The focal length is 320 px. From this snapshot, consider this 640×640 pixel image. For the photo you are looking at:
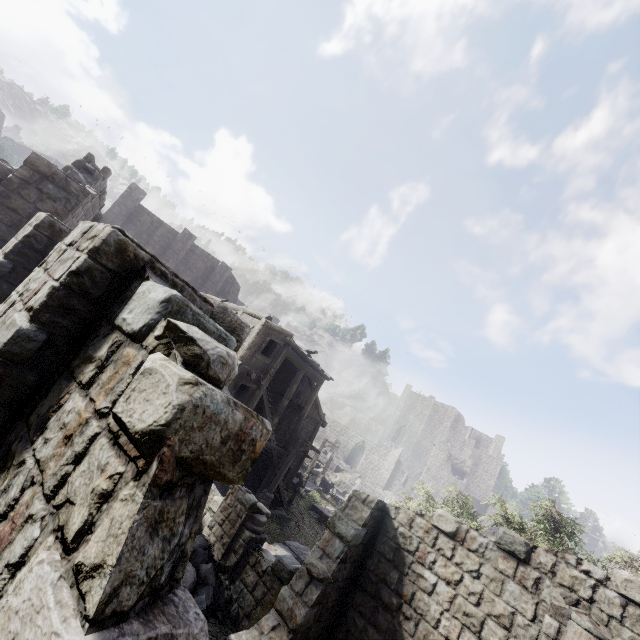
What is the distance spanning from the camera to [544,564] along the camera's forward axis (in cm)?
728

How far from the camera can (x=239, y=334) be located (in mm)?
4383

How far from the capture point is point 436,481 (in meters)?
50.3

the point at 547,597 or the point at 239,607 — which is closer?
the point at 547,597

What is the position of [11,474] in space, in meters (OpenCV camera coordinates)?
(-2.09, 1.05, 2.17)

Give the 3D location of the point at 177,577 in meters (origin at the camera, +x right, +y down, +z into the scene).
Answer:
(-0.80, 1.45, 1.80)

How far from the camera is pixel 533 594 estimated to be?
7.11 metres

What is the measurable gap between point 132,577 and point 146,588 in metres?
0.17

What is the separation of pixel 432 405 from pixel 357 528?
61.3 m

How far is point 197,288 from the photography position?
97.8 feet

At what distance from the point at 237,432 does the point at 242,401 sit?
16.1m

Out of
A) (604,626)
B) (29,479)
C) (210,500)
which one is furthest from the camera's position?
(210,500)

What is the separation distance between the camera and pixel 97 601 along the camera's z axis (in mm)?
1305

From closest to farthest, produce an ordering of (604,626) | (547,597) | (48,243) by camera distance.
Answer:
1. (48,243)
2. (604,626)
3. (547,597)

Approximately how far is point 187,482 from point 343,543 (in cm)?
817

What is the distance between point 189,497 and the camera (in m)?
1.85

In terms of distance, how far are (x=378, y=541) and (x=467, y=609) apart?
2.44m

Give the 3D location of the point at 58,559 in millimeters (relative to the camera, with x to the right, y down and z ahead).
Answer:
(-1243, 1138, 1521)

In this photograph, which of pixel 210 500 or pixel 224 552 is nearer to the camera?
pixel 224 552

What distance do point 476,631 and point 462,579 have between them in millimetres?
914

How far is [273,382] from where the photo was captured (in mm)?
21375

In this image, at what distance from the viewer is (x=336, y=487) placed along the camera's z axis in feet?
126

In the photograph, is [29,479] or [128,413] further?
[29,479]
